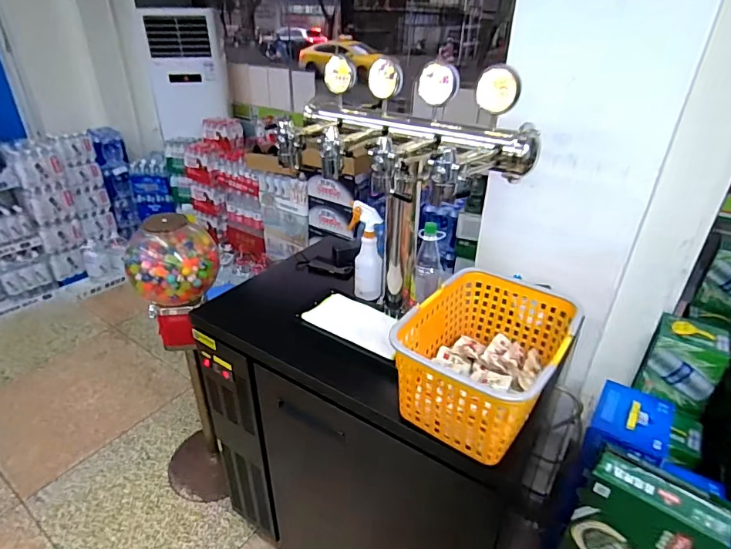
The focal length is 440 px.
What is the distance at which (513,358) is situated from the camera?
38.66 inches

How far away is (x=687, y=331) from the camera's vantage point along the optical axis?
4.899 feet

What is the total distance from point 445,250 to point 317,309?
1019mm

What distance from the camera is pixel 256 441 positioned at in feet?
4.326

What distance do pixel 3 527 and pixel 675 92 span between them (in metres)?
2.500

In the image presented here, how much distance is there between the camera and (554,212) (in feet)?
4.025

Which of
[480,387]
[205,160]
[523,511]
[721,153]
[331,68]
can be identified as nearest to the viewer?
[480,387]

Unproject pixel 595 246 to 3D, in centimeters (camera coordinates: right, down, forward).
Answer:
(61.6, -7.5, 119.1)

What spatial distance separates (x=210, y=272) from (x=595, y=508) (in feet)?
4.115

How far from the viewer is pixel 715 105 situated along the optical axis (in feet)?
3.882

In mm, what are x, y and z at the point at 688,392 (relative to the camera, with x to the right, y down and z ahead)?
(1089, 397, 1501)

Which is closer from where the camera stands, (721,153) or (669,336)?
(721,153)

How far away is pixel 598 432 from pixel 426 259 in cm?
63.0

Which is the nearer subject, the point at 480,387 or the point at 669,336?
the point at 480,387

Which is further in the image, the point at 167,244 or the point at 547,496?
the point at 547,496

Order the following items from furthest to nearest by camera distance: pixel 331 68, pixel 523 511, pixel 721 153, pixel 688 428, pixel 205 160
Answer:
pixel 205 160, pixel 523 511, pixel 688 428, pixel 721 153, pixel 331 68

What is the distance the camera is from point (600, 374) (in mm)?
1651

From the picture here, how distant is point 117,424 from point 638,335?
7.202ft

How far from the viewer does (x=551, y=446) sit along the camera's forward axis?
1.535m

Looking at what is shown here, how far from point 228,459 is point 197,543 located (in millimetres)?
414

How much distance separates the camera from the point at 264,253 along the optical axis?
9.222 ft

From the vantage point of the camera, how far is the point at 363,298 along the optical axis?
1281 mm

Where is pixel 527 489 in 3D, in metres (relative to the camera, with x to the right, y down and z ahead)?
(0.585, 0.778, 1.611)
